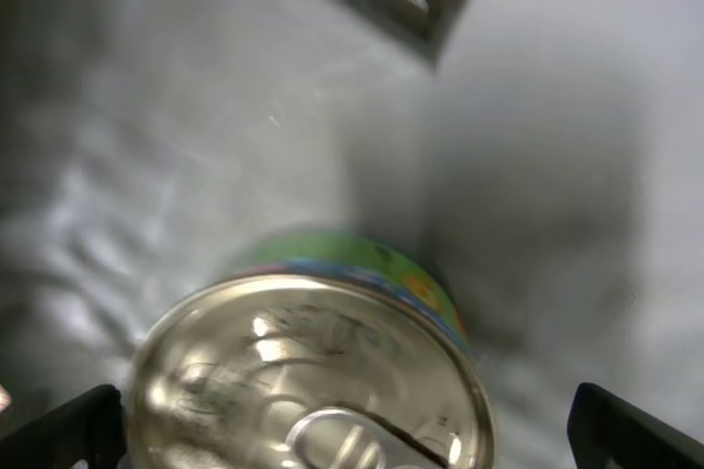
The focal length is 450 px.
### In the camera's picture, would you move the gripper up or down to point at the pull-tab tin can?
Should be up.

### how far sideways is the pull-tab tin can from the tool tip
Roughly 0.7 centimeters to the left.

